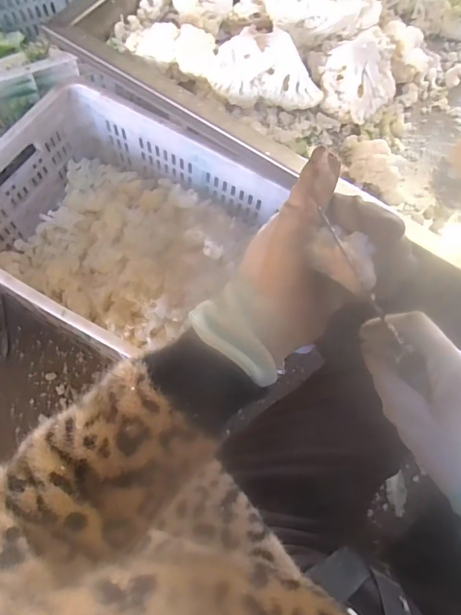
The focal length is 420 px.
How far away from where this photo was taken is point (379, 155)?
0.474m

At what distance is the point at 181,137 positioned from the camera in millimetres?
665

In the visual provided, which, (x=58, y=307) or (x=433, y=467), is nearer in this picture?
(x=433, y=467)

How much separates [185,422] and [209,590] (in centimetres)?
8.5

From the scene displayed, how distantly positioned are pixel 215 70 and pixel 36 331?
1.862 feet

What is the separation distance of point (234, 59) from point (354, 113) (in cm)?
15.4

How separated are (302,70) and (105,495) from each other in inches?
18.75

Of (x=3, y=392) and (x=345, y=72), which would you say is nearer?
(x=345, y=72)

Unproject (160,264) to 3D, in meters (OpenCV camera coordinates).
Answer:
(-0.110, -0.067, 0.656)

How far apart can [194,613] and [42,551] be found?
103mm

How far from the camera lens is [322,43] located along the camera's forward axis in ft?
1.713

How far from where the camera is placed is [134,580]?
168 millimetres

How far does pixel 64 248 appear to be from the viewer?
733mm

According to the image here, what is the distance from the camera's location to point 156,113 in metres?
0.648

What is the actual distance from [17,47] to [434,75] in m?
0.813

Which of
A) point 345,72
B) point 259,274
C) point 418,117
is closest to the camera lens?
point 259,274

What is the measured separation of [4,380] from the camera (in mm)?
770

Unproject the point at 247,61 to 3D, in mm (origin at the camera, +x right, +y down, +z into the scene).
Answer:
(19, -275, 467)

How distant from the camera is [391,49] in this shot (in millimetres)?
488

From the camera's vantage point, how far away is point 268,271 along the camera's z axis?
244 millimetres

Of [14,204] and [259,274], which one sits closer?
[259,274]

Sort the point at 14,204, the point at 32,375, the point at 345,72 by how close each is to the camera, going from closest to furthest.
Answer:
the point at 345,72 → the point at 14,204 → the point at 32,375

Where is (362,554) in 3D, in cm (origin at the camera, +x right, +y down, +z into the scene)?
(11.5, 21.6, 36.7)
